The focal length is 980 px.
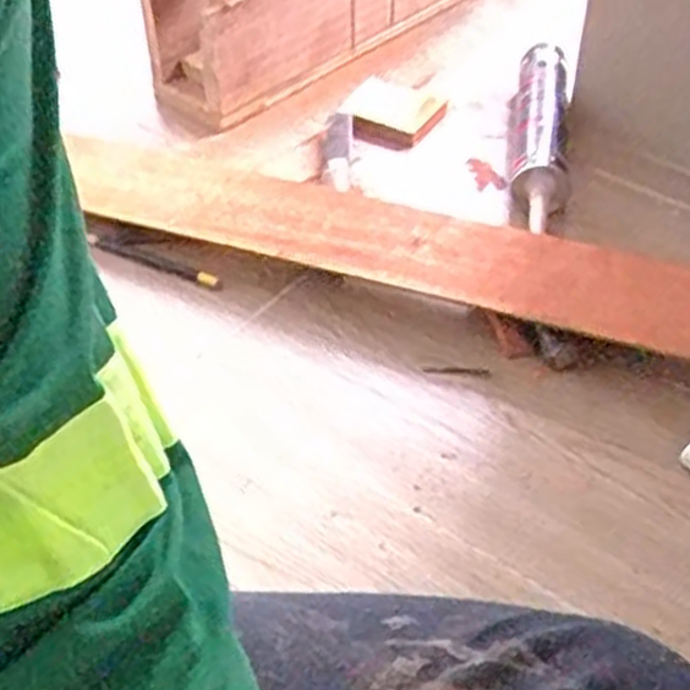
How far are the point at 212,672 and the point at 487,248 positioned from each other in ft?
1.582

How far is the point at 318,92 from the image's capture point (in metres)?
0.979

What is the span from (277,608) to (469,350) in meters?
0.341

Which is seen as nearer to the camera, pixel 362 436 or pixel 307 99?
pixel 362 436

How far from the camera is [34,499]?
10.52 inches

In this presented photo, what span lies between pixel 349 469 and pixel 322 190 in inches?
10.11

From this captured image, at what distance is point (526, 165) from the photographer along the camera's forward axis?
82.0cm

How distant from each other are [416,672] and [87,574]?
14.3 centimetres

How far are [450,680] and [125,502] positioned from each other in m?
0.148

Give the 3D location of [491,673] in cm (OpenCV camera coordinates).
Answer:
(5.5, 12.4, 36.4)

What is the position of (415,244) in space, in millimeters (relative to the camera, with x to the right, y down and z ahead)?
(54, -77, 744)

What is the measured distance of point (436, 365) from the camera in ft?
2.302

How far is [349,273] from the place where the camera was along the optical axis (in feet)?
2.405

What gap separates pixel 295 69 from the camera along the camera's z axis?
3.184 feet

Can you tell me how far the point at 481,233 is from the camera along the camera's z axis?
0.735 m

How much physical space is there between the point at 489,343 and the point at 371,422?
111mm

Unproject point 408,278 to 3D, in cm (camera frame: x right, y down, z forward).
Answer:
(4.6, -4.9, 71.4)

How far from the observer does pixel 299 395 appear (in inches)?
27.23

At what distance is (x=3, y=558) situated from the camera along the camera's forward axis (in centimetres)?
27.1

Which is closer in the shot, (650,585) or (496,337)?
(650,585)

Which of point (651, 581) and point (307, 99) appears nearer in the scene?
point (651, 581)

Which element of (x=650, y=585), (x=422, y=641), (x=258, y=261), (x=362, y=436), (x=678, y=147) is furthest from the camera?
(x=678, y=147)

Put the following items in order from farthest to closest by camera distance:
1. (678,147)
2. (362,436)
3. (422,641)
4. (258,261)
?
(678,147), (258,261), (362,436), (422,641)
